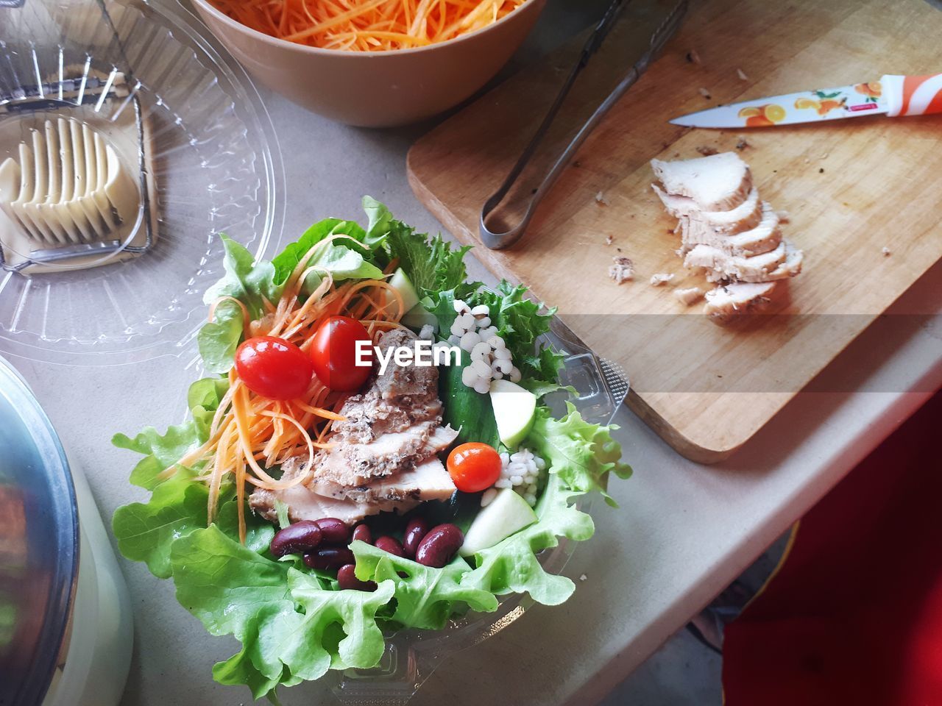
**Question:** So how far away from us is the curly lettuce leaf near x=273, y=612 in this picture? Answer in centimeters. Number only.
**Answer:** 38.4

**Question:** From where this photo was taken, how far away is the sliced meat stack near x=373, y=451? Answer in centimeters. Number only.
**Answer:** 41.1

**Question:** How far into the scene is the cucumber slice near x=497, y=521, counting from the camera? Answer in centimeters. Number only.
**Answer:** 39.8

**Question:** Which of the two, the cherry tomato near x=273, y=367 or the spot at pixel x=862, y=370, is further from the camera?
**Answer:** spot at pixel x=862, y=370

